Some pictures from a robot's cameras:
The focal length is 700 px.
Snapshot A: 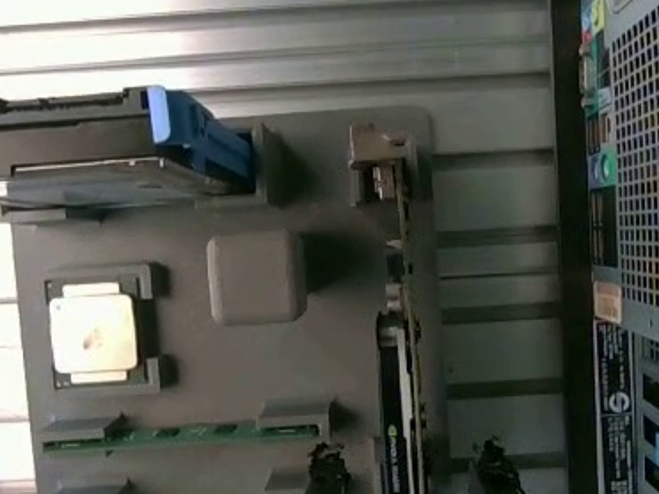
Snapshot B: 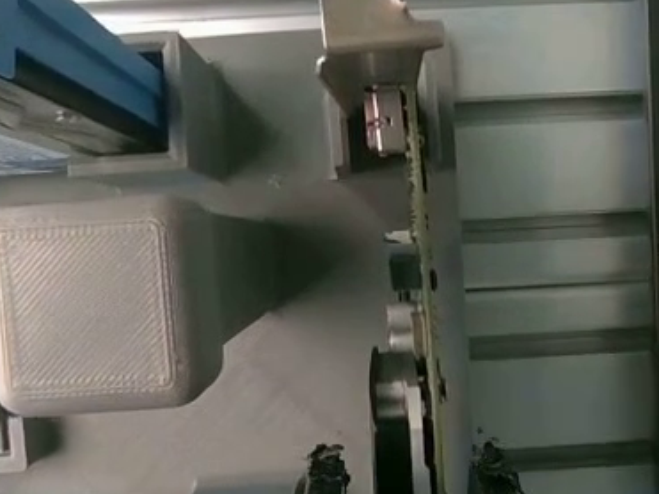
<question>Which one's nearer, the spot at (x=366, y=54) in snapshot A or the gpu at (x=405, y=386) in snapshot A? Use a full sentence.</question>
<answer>Comparing how far the spot at (x=366, y=54) in snapshot A and the gpu at (x=405, y=386) in snapshot A are from the camera, the nearer is the gpu at (x=405, y=386) in snapshot A.</answer>
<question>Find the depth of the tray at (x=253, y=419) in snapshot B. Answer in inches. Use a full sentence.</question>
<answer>The tray at (x=253, y=419) in snapshot B sits 9.3 inches from the camera.</answer>
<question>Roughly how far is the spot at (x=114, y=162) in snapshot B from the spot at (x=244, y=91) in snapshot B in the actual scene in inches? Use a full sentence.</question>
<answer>A string stretched from the spot at (x=114, y=162) in snapshot B to the spot at (x=244, y=91) in snapshot B would measure 2.2 inches.</answer>
